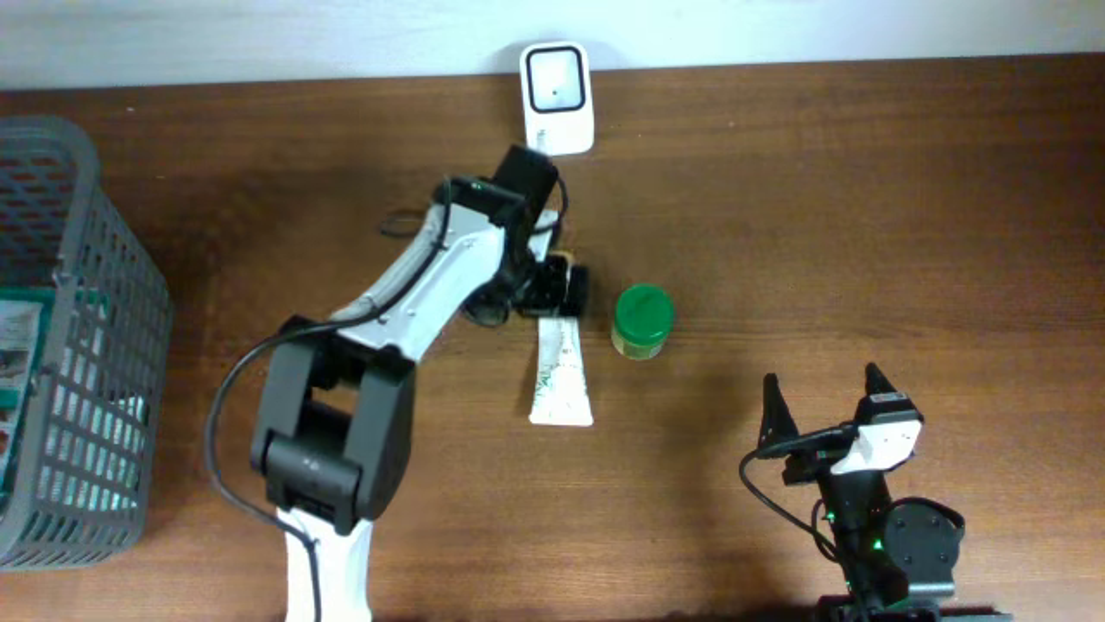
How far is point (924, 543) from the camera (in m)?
0.595
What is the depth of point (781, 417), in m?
0.715
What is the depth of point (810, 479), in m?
0.739
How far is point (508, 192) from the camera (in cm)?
65.9
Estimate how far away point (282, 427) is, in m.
0.515
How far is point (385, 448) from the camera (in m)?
0.502
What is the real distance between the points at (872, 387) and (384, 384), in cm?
50.3
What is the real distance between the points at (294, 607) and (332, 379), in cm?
21.0
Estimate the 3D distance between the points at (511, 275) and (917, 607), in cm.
44.9
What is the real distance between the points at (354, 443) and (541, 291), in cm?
35.0
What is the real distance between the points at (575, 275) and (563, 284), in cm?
3.5
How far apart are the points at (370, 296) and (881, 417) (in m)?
0.510
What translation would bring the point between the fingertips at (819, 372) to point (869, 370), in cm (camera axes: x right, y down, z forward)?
4.8, -0.2, -0.3
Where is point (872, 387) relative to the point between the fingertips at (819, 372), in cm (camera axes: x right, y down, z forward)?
5.2, 1.5, 0.0
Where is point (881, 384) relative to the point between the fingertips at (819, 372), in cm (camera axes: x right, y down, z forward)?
5.2, 1.0, -2.2
